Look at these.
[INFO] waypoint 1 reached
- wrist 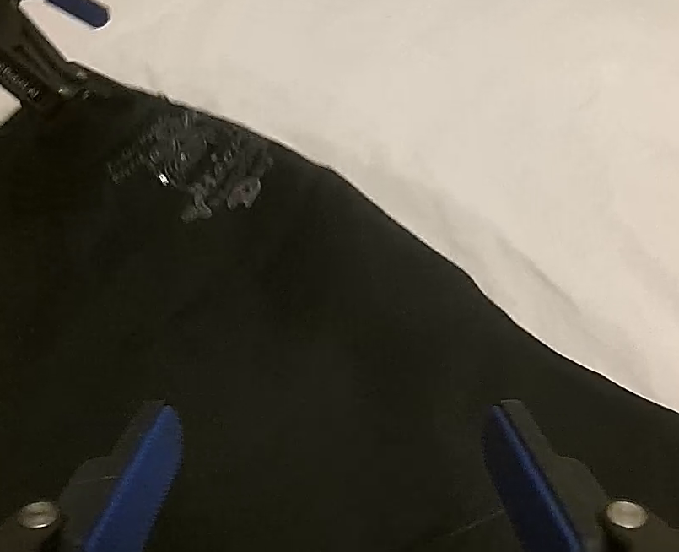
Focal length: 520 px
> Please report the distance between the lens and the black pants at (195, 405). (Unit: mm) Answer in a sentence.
The camera is separated from the black pants at (195, 405) by 226 millimeters.
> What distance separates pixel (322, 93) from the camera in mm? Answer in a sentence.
From where the picture was taken, pixel (322, 93) is about 387 millimeters away.
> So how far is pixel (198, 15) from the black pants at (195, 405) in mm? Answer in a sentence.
The 3D distance between pixel (198, 15) and the black pants at (195, 405) comes to 427 millimeters.
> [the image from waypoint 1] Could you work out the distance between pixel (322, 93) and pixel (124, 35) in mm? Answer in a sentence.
Pixel (322, 93) and pixel (124, 35) are 261 millimeters apart.
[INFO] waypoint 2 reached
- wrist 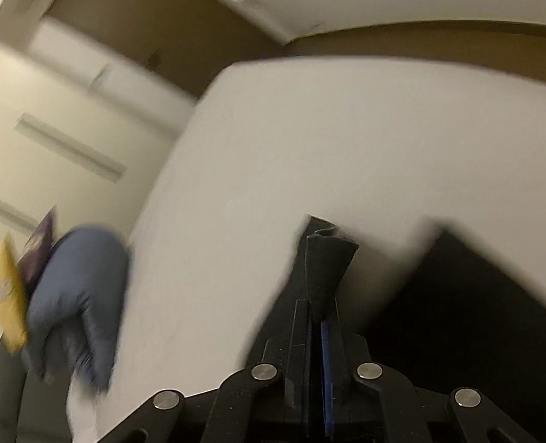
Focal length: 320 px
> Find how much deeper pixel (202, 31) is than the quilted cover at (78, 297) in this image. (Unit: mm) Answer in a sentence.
Pixel (202, 31) is more remote from the camera than the quilted cover at (78, 297) by 1443 millimeters.
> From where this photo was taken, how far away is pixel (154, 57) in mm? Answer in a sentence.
The camera sees pixel (154, 57) at a depth of 2173 millimeters.
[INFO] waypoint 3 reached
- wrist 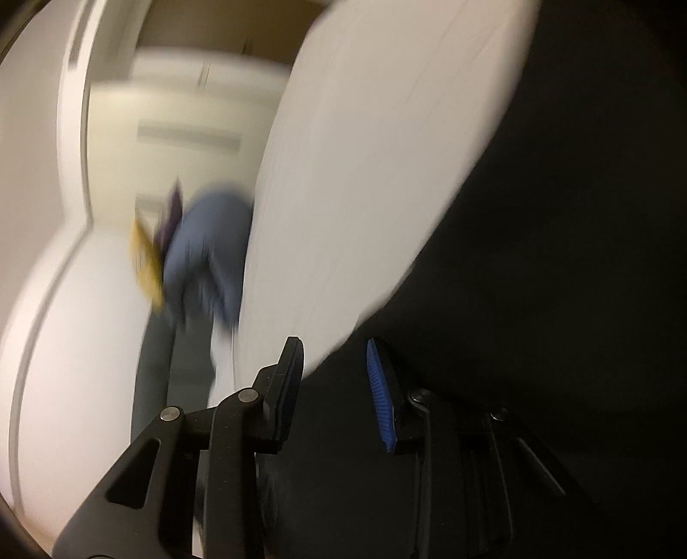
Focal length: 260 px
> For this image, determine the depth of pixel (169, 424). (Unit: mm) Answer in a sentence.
Along the camera's viewing axis, pixel (169, 424) is 61 millimeters out.
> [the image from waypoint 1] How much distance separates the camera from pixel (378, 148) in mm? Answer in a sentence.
Looking through the camera, pixel (378, 148) is about 347 millimeters away.
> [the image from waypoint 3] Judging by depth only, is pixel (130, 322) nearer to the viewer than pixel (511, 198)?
no
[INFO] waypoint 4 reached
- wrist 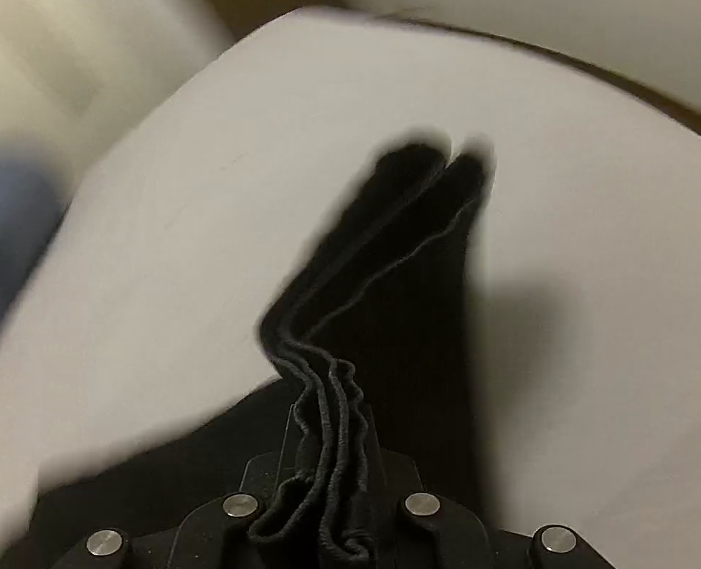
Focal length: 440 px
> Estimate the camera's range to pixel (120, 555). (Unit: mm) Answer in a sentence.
From the lens, pixel (120, 555) is about 60 millimeters away.
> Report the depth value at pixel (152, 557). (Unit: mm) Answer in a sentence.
The image puts pixel (152, 557) at a depth of 64 millimeters.
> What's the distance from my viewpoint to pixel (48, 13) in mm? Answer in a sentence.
As far as I can tell, pixel (48, 13) is 1354 millimeters from the camera.
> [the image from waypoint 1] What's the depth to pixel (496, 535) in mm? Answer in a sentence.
Pixel (496, 535) is at a depth of 183 millimeters.
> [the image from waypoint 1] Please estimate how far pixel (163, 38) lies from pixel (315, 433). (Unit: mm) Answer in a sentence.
As the crow flies, pixel (163, 38) to pixel (315, 433) is 426 millimeters.
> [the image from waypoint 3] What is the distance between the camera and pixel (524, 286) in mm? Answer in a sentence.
Along the camera's viewing axis, pixel (524, 286) is 74 millimeters out.
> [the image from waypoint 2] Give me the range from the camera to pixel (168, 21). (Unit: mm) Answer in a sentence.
Looking through the camera, pixel (168, 21) is about 2097 millimeters away.
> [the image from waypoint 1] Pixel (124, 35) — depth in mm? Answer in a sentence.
The camera sees pixel (124, 35) at a depth of 480 millimeters.
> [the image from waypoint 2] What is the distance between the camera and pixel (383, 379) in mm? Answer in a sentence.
As far as I can tell, pixel (383, 379) is 74 millimeters from the camera.
